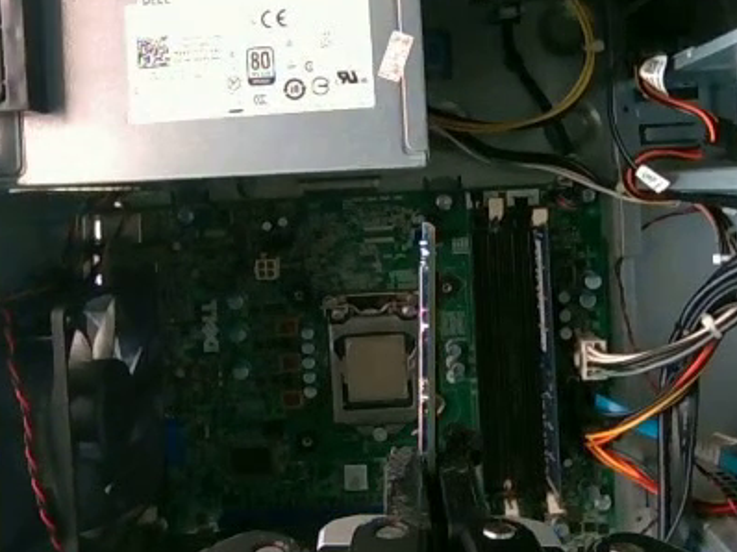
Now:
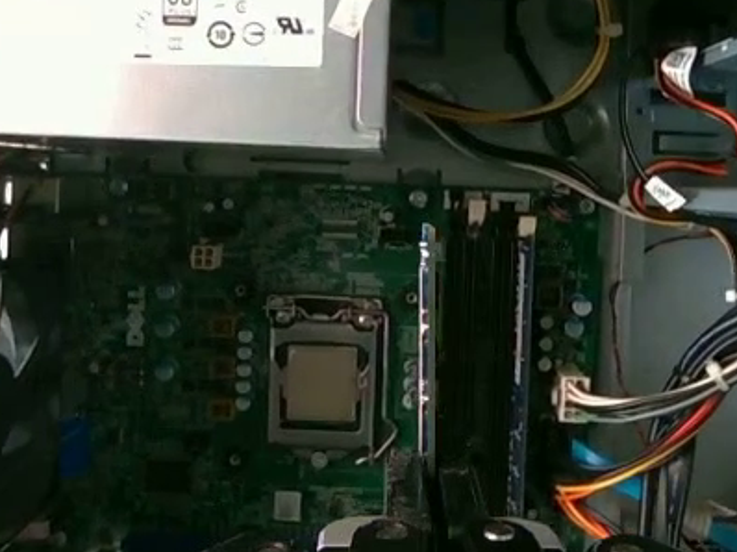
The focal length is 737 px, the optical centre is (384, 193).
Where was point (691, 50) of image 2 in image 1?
[662, 58]
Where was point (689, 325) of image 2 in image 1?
[685, 286]
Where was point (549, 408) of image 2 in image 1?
[573, 370]
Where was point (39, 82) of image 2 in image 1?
[157, 138]
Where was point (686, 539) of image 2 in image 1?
[698, 467]
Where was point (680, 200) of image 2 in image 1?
[665, 183]
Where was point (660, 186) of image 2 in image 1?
[647, 172]
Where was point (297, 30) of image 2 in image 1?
[353, 80]
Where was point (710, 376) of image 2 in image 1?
[705, 327]
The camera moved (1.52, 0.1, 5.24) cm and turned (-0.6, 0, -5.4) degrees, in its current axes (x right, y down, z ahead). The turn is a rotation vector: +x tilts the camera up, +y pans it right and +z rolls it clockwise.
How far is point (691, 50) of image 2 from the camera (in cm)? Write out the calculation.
Same point in image 1: (662, 58)
Lens distortion: small
With the camera's turn undone = (662, 58) rotated by (0.6, 0, 5.4) degrees = (674, 77)
Shift in y = 77 − 50 = 27 px
Pixels from centre = 77 − 193 = -116 px
Depth = (focal length × move down − pixels from centre × move ahead) ÷ shift = (737 × 0.1 − (-116) × 5.24) ÷ 27 = (73.7 − (-607.84)) ÷ 27 = 681.54 ÷ 27 = 25.2 cm
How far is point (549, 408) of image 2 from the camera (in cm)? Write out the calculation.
Same point in image 1: (573, 370)
Lens distortion: small
With the camera's turn undone = (573, 370) rotated by (0.6, 0, 5.4) degrees = (555, 379)
Shift in y = 379 − 408 = -29 px
Pixels from centre = 379 − 193 = 186 px
Depth = (focal length × move down − pixels from centre × move ahead) ÷ shift = (737 × 0.1 − 186 × 5.24) ÷ (-29) = (73.7 − 974.64) ÷ (-29) = -900.94 ÷ (-29) = 31.1 cm
